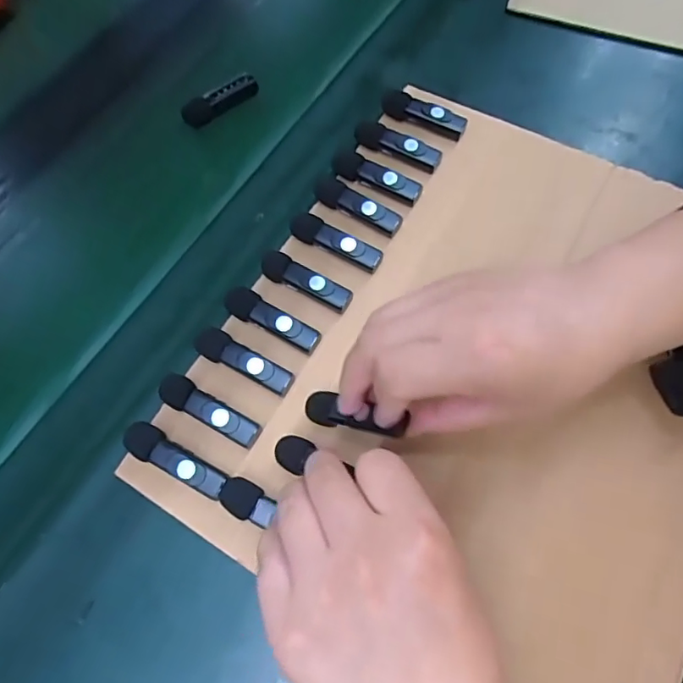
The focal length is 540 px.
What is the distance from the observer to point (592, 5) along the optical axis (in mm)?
534

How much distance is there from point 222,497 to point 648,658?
0.732ft

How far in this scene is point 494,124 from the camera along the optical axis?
39.9 centimetres

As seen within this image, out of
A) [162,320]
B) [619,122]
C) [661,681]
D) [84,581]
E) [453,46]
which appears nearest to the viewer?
[661,681]

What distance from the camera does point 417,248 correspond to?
1.170 feet

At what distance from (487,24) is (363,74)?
12.1cm

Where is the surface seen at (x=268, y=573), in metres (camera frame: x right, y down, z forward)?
(-0.030, 0.094, 0.221)

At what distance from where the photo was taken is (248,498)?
0.958 feet

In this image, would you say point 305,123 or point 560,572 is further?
point 305,123

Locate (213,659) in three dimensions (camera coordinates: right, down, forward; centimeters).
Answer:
(-6.5, 16.1, 27.7)

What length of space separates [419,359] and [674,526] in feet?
0.574

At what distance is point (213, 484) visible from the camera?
0.295 m

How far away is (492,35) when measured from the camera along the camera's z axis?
0.443 m

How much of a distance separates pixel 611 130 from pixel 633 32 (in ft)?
0.825

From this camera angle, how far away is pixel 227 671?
0.275m

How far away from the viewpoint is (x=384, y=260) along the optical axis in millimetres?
354

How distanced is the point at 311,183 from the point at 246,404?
166 mm

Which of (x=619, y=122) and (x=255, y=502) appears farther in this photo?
(x=619, y=122)

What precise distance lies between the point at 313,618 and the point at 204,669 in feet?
0.386

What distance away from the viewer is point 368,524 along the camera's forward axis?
0.211 metres

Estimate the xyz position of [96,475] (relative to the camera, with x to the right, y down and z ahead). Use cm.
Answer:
(-14.1, 7.7, 31.0)

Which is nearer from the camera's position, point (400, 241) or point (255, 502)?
point (255, 502)

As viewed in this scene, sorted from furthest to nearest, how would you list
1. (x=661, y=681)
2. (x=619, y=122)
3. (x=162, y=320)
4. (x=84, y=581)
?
(x=619, y=122) → (x=162, y=320) → (x=84, y=581) → (x=661, y=681)
